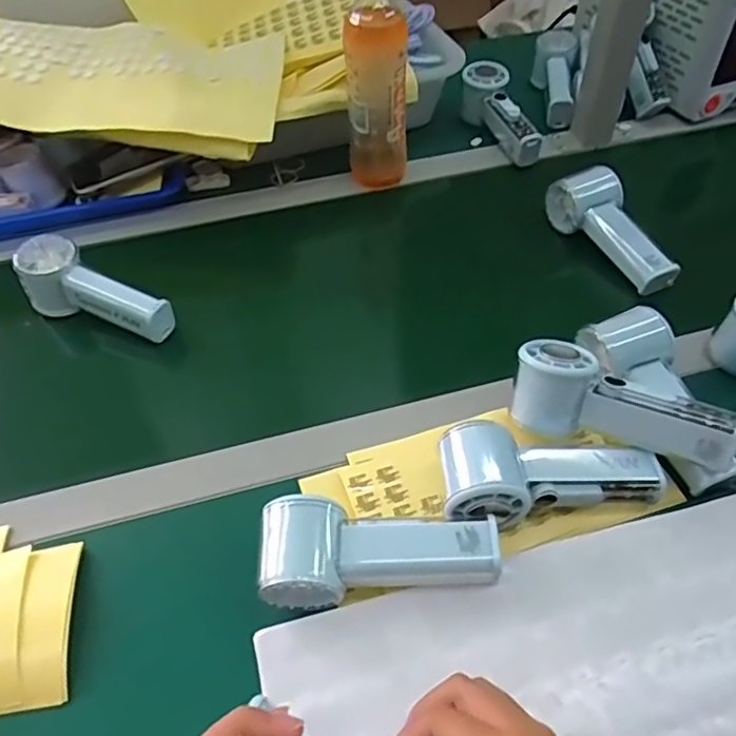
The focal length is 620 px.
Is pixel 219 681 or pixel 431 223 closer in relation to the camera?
pixel 219 681

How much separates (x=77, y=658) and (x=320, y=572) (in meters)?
0.166

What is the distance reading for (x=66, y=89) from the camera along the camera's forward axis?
25.61 inches

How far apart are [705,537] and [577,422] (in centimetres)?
11.2

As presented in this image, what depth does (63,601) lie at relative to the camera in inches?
15.91

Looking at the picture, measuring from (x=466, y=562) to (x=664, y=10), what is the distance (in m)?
0.715

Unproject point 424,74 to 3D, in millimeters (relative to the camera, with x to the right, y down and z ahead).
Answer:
(68, -356, 748)

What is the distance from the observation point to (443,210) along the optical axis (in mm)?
863

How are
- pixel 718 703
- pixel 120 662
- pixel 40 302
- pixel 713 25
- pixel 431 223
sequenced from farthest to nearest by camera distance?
pixel 431 223
pixel 713 25
pixel 40 302
pixel 120 662
pixel 718 703

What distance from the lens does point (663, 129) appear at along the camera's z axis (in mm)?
775

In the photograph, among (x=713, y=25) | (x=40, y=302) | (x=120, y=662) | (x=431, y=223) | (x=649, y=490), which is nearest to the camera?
(x=120, y=662)

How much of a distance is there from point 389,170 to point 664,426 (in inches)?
16.34

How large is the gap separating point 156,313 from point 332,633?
0.315 metres

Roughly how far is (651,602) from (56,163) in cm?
71.6

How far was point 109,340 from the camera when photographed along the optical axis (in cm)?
60.1

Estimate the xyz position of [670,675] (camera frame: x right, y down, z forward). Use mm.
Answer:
(177, 180, 361)

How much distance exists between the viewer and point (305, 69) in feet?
2.409

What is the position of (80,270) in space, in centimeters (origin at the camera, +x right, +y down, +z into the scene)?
(-26.4, -9.0, 56.6)

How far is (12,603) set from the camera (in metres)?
0.402

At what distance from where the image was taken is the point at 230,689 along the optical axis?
0.385 meters

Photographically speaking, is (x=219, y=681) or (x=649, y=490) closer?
(x=219, y=681)

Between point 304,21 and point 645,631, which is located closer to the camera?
point 645,631

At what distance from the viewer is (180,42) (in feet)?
2.304
